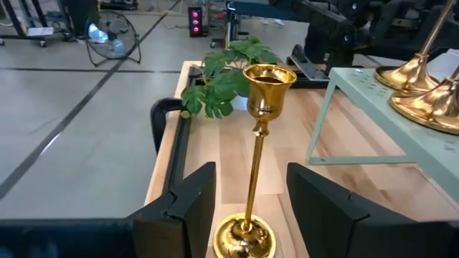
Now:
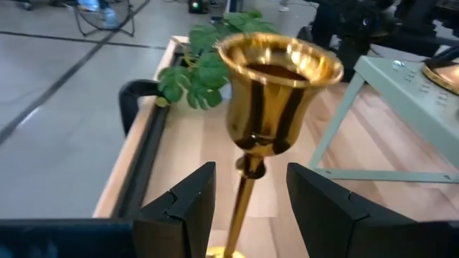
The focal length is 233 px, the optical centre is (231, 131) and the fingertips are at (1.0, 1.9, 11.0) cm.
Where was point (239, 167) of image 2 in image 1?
[254, 130]
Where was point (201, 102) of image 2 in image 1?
[216, 113]
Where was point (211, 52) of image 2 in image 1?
[222, 72]
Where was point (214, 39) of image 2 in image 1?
[223, 62]
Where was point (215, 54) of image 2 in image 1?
[226, 74]
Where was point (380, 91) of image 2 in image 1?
[345, 91]
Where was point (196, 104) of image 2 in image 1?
[212, 114]
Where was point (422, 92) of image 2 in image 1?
[370, 89]
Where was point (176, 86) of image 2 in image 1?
[196, 101]
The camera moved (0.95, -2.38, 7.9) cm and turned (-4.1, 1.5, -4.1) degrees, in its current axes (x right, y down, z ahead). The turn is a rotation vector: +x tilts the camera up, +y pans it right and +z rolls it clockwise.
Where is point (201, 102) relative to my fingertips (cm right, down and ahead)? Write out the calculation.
Same point in image 1: (216, 113)
Lens distortion: small
With the camera's turn undone = (216, 113) rotated by (4.1, -1.5, 4.1) degrees = (212, 95)
Disparity in x = 212 - 201 = 11 px
Pixels from centre = 212 - 231 = -19 px
Depth = (focal length × move right - pixels from centre × move ahead) / disparity = (233 × 0.95 - (-19) × 7.9) / 11 = (221.35 - (-150.1)) / 11 = 371.45 / 11 = 33.8 cm
Right of the camera = (x - centre x) × depth / focal length = (201 - 231) × 33.8 / 233 = -4.4 cm
Down from the camera = (y - centre y) × depth / focal length = (102 - 131) × 33.8 / 233 = -4.2 cm
Offset = (right, down, depth) - fingertips = (-4.4, -4.2, 33.8) - (1.0, 1.9, 11.0) = (-5.4, -6.1, 22.8) cm
Would the fingertips close on that exact spot? no
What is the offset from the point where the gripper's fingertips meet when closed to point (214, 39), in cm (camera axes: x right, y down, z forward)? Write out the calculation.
Same point in image 1: (223, 62)
Lens distortion: small
With the camera's turn undone = (223, 62) rotated by (4.1, -1.5, 4.1) degrees = (222, 43)
Disparity in x = 222 - 214 = 8 px, too small to triangulate
Estimated depth ≈ 32.9 cm
Right of the camera = (x - centre x) × depth / focal length = (214 - 231) × 32.9 / 233 = -2.4 cm
Down from the camera = (y - centre y) × depth / focal length = (39 - 131) × 32.9 / 233 = -13.0 cm
Offset = (right, down, depth) - fingertips = (-2.4, -13.0, 32.9) - (1.0, 1.9, 11.0) = (-3.4, -14.9, 21.9) cm
Would the fingertips close on that exact spot? no
